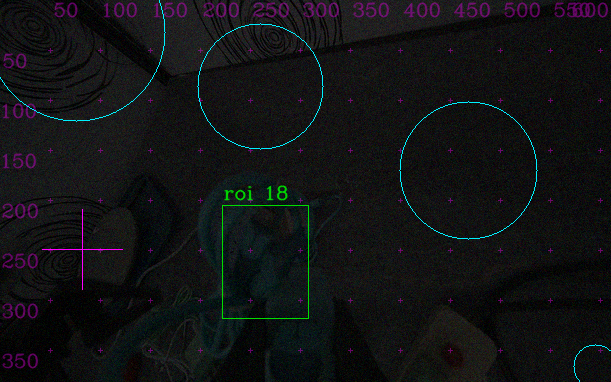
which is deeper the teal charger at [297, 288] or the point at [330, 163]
It's the point at [330, 163].

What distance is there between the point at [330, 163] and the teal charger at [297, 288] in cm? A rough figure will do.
Best guess: 26 cm.

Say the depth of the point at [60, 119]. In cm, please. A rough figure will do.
I'd say 51 cm.

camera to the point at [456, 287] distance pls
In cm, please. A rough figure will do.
About 22 cm from the camera.

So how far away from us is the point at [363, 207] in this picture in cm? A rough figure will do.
Around 29 cm.

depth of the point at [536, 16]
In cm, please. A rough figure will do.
27 cm or so.

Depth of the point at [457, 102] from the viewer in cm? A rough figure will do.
Maybe 27 cm.

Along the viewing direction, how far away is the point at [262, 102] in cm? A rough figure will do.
Estimated at 43 cm.

